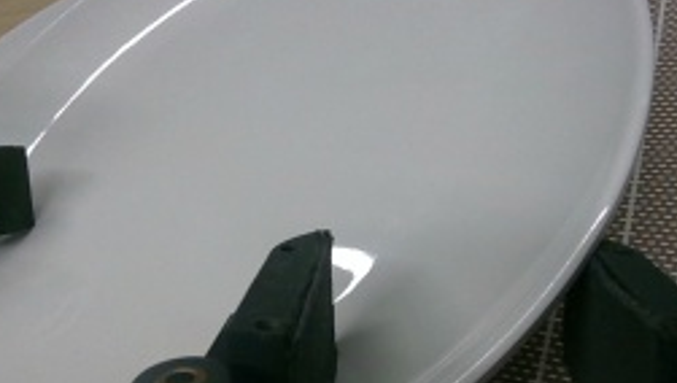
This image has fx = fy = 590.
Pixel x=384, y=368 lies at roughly 3.5 inches from the camera.
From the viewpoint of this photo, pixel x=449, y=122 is 4.9 inches away.
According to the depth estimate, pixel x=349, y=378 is 3.5 inches from the camera.
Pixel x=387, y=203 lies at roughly 4.7 inches from the camera.
